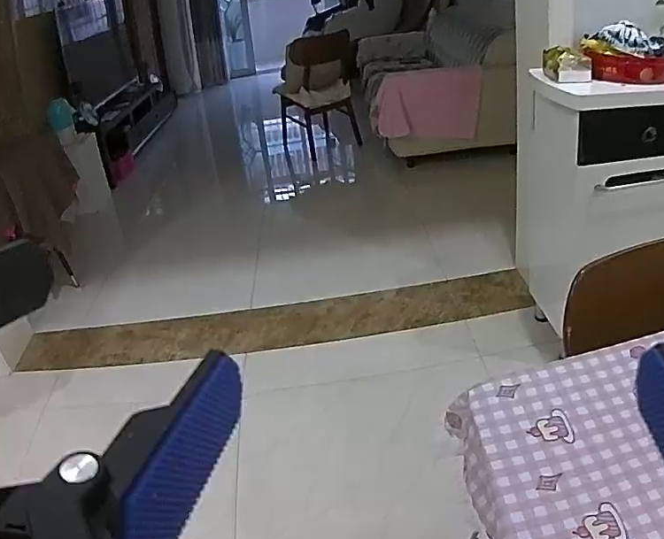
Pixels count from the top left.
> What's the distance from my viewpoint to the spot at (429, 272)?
222.8 centimetres.
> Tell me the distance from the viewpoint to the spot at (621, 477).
49.7 centimetres.
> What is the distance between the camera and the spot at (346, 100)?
346.6 centimetres.
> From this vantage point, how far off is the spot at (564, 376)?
64.1 centimetres.
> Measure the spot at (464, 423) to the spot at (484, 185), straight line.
243.3 centimetres.
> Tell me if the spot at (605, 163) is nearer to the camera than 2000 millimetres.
Yes.
